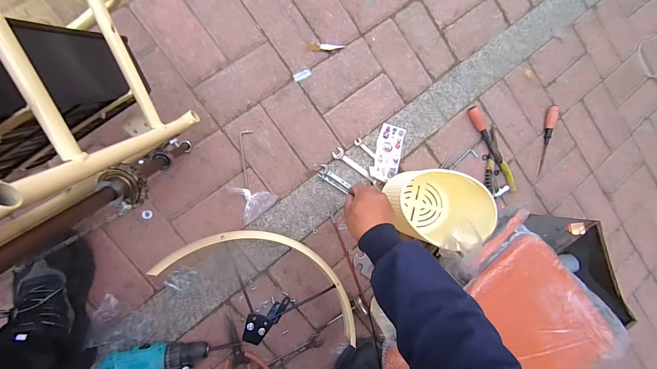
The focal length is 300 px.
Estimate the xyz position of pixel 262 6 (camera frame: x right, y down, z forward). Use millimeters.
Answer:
(-143, -385, 648)

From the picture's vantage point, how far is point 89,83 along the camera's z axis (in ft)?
1.264

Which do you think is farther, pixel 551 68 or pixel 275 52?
pixel 551 68

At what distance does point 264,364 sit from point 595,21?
4.179ft

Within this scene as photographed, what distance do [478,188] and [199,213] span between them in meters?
0.596

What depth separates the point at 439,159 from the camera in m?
0.781

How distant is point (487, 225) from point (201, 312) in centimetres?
63.2

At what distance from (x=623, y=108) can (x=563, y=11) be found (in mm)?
358

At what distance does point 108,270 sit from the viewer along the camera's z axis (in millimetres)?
581

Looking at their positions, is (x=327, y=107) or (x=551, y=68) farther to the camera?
(x=551, y=68)

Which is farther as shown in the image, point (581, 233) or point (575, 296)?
point (581, 233)

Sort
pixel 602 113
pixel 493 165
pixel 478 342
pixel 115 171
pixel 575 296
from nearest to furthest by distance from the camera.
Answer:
pixel 478 342
pixel 115 171
pixel 575 296
pixel 493 165
pixel 602 113

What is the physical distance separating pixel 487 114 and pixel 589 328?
0.536 metres

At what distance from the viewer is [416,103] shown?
2.499 ft

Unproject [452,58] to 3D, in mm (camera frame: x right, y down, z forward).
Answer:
(325, -329, 784)

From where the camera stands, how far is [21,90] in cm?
24.4

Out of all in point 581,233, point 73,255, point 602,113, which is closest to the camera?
point 73,255

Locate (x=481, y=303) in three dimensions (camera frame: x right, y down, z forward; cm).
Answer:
(29.4, 22.8, 57.5)

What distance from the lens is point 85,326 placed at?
524 mm

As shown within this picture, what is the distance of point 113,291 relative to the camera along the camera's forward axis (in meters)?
0.579

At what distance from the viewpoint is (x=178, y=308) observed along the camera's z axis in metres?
0.618

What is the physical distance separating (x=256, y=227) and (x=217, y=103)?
277 mm

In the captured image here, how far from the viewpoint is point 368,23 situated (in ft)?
2.356
